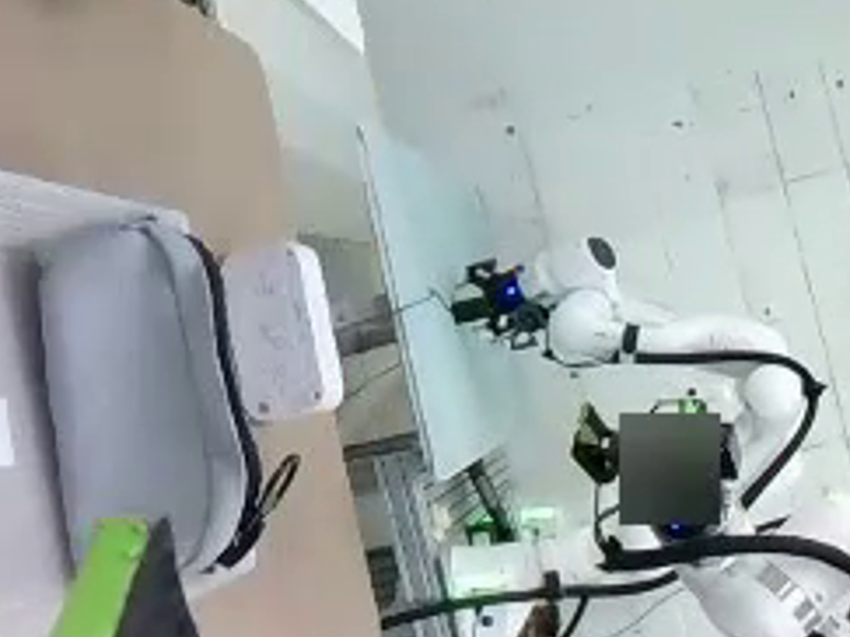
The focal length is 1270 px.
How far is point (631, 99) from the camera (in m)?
3.721
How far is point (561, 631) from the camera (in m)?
2.499
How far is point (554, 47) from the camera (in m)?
3.791
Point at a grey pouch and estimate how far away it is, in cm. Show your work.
Pixel: (141, 390)
Edge pixels: (130, 221), (193, 572)
Size in pixels = sqrt((193 - 130)^2 + (572 - 221)^2) = 357 px
Actual size ≈ 18.8 cm
Depth = focal length * actual size / size in pixels = 1270 * 18.8 / 357 = 66.9 cm
